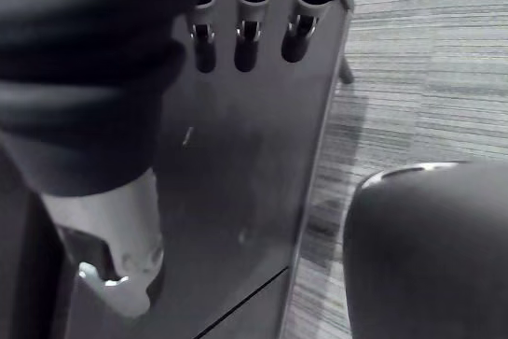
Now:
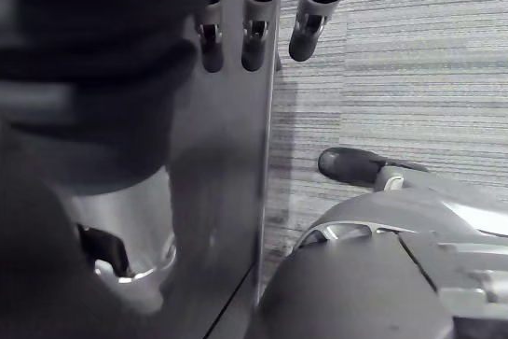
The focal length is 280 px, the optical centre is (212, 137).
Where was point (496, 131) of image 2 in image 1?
out of view
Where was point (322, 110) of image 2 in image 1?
[392, 129]
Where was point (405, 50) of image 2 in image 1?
[500, 74]
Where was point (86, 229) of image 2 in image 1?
on the gripper
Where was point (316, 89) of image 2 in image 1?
[388, 106]
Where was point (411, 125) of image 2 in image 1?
[494, 158]
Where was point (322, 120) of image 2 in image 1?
[390, 140]
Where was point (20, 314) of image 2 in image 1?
on the gripper
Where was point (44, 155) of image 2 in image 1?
on the gripper
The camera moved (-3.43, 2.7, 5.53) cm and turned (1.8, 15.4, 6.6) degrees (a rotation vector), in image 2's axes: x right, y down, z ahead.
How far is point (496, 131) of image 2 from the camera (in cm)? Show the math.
In image 1: out of view, so can't triangulate
Depth by eye: about 48.0 cm
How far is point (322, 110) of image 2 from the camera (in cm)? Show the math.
In image 1: (392, 129)
Lens distortion: small
Without the rotation = (392, 129) rotated by (-1.8, -15.4, -6.6) degrees = (298, 124)
Shift in x = 298 - 322 = -24 px
Pixels from centre = 298 - 212 = 86 px
Depth = (focal length * move right - pixels from centre * move ahead) / shift = (280 * (-3.43) - 86 * 5.53) / (-24) = (-960.4 - 475.58) / (-24) = -1435.98 / (-24) = 59.8 cm
